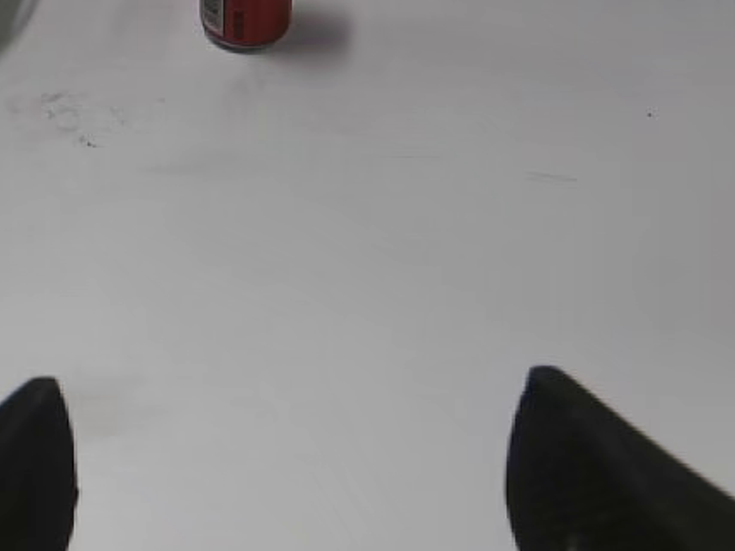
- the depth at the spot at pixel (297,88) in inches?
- Approximately 18.5 inches
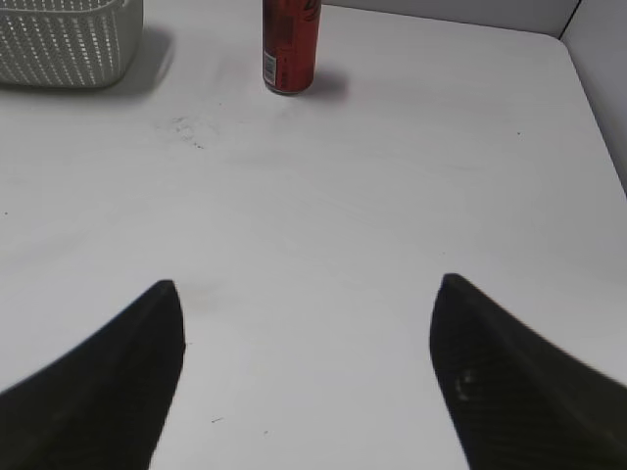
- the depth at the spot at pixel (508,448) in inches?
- Approximately 3.3 inches
